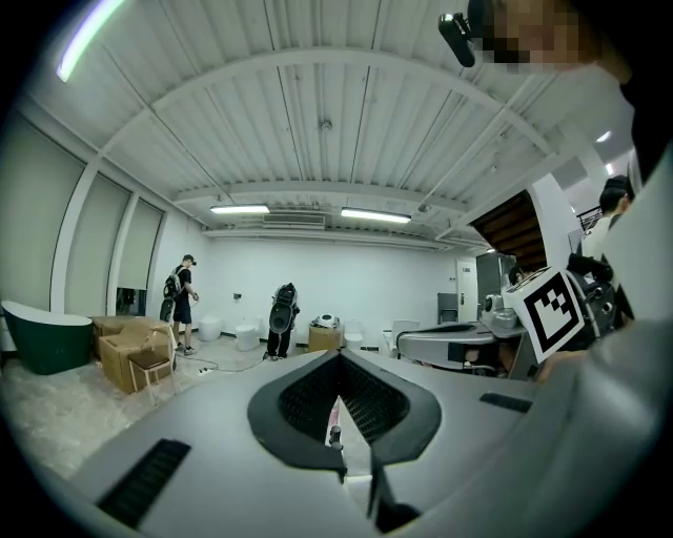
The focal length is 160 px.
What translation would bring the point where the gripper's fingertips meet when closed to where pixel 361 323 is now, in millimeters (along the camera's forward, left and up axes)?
(3585, -578, -1240)

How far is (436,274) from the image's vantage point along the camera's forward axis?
398.9 cm

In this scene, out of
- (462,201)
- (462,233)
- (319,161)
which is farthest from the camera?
(462,233)

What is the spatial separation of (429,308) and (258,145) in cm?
492.9

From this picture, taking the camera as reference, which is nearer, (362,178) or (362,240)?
(362,178)

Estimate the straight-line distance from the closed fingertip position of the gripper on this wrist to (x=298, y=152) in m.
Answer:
2.453

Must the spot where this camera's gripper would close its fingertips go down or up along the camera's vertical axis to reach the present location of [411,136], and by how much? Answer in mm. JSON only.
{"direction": "up", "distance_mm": 1612}

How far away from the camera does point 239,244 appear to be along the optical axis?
3.919 meters

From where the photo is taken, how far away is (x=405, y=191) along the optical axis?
246.4 centimetres

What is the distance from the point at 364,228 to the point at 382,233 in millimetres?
494

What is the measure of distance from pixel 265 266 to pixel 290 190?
2155 millimetres

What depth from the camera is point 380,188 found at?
2460 millimetres

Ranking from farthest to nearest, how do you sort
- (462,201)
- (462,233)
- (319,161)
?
(462,233)
(462,201)
(319,161)

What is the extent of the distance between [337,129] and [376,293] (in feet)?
11.008

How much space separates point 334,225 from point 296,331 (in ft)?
9.243

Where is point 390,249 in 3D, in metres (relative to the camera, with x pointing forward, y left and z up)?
(4.006, -1.400, 0.518)

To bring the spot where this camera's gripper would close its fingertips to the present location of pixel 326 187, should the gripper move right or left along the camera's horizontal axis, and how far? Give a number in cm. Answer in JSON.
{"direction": "left", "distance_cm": 17.5}

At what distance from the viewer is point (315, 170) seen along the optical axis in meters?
2.213

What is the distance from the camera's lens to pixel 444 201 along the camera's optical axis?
246.9cm

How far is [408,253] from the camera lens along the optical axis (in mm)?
4019

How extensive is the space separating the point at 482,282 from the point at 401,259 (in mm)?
1978

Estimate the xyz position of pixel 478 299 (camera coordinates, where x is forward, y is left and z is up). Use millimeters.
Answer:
(2447, -2741, -591)

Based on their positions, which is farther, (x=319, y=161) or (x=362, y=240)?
(x=362, y=240)

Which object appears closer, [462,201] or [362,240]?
[462,201]

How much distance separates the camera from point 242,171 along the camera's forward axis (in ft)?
7.057

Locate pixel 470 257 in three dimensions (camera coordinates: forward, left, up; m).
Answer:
(4.270, -4.328, 0.373)

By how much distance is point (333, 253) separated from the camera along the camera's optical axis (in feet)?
12.892
